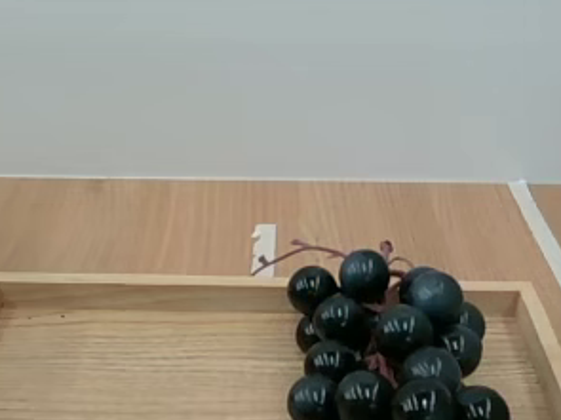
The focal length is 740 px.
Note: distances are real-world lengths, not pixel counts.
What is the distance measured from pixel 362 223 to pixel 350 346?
0.557 ft

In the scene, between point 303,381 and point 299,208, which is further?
point 299,208

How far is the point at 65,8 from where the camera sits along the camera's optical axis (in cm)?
44.5

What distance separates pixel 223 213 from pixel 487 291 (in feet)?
0.582

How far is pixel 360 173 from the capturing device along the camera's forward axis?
490mm

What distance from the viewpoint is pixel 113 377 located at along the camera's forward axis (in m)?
0.309

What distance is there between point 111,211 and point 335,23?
0.174 m

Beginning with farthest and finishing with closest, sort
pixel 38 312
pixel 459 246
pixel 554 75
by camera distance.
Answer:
1. pixel 554 75
2. pixel 459 246
3. pixel 38 312

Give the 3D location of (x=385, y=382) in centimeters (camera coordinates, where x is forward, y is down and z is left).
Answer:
(24.3, 5.8, -3.5)

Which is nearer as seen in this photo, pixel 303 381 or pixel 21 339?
pixel 303 381

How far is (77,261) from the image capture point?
0.407m

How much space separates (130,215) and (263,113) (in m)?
0.104

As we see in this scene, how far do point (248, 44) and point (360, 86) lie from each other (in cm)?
7.2

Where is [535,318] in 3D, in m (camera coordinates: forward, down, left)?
(0.319, 0.048, -0.113)

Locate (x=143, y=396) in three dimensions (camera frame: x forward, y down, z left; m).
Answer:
(0.299, 0.077, 0.056)

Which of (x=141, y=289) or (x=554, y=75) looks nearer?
(x=141, y=289)

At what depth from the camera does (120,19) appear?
0.447m

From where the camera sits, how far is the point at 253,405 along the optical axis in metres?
0.293

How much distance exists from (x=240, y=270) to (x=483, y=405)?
0.622ft

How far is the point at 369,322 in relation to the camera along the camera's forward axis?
0.289m

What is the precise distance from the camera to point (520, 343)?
32.7cm

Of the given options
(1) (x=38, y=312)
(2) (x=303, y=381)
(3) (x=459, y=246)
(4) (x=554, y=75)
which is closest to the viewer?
(2) (x=303, y=381)

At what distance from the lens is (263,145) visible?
1.583ft
